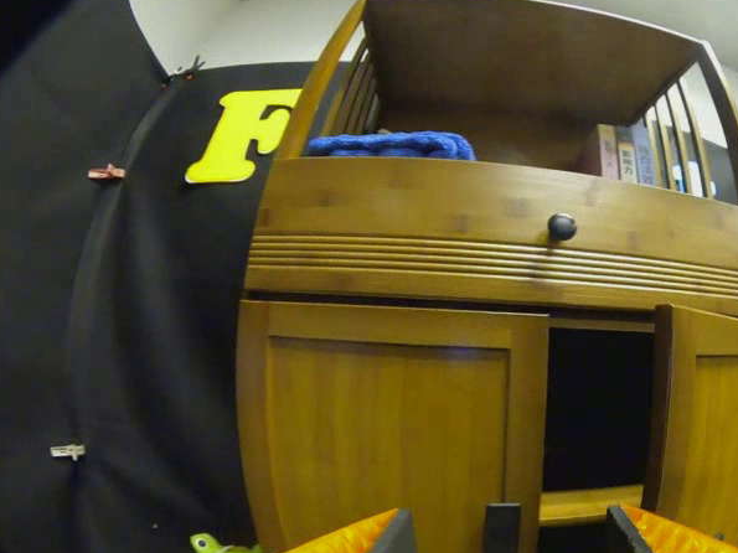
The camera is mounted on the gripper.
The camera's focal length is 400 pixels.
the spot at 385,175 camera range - 38 cm
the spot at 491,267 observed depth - 34 cm
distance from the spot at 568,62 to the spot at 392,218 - 60 cm
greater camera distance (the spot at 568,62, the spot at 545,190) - The spot at 568,62
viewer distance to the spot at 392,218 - 37 cm
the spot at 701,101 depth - 102 cm
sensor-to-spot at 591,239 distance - 33 cm
